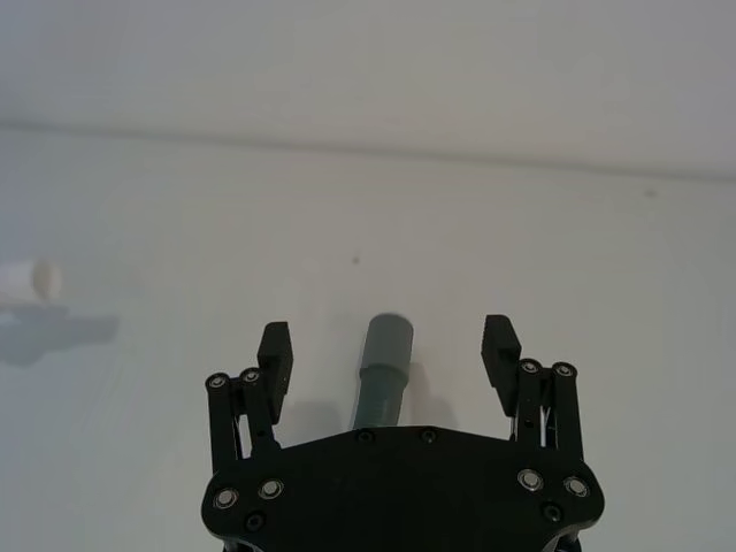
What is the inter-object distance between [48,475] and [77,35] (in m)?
0.399

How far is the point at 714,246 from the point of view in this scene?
1.014 ft

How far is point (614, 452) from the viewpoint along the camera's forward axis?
0.202 meters

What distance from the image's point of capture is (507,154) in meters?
0.408

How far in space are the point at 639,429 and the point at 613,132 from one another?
0.267m

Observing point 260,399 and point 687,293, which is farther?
point 687,293

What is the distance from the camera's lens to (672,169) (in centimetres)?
38.7

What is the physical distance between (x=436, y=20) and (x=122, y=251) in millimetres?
306

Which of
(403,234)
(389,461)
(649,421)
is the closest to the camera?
(389,461)

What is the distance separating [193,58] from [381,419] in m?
0.381

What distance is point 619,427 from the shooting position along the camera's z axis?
211mm

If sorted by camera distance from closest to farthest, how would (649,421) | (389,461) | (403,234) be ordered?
1. (389,461)
2. (649,421)
3. (403,234)

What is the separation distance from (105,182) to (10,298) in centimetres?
15.2

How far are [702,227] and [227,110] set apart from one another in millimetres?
424

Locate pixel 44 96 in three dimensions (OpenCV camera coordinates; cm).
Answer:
(-34.8, -19.2, 47.8)

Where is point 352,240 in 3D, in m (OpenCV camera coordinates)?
(-0.014, -0.027, 0.356)

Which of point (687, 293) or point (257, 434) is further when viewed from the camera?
point (687, 293)

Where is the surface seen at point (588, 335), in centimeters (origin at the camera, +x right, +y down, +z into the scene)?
(12.4, 3.4, 25.6)

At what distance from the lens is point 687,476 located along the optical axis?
7.56 inches

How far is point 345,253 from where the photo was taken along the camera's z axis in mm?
345

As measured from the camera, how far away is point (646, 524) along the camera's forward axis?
0.586 ft

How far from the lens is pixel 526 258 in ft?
1.035
